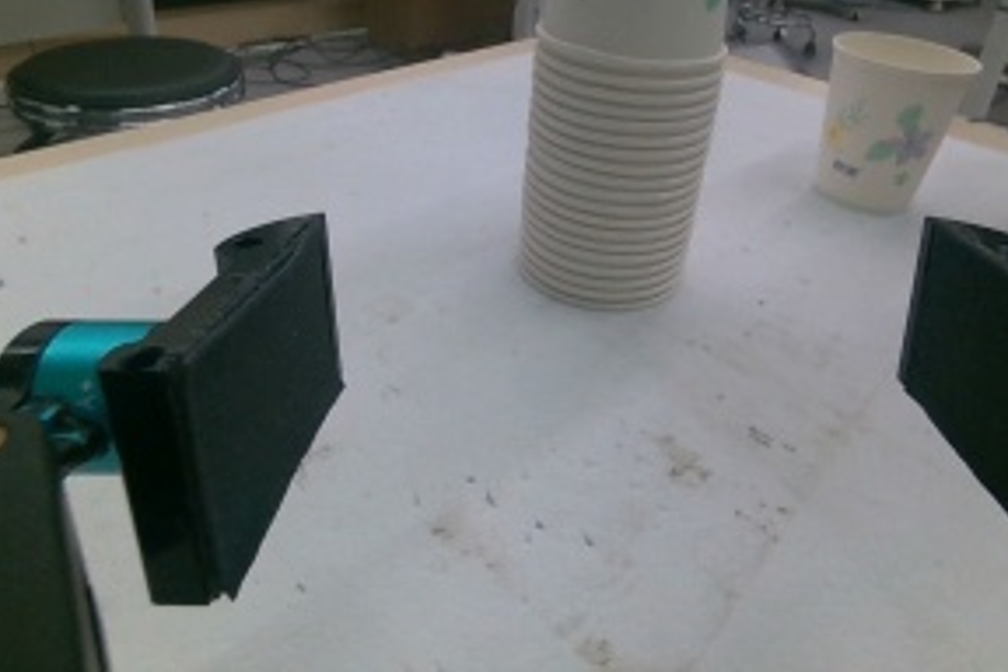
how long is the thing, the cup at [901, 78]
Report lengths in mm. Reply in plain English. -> It's 98 millimeters long.
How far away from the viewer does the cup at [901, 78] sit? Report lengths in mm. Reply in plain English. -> Depth: 365 millimeters.
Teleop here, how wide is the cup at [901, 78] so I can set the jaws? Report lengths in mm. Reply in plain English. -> Something like 57 millimeters.
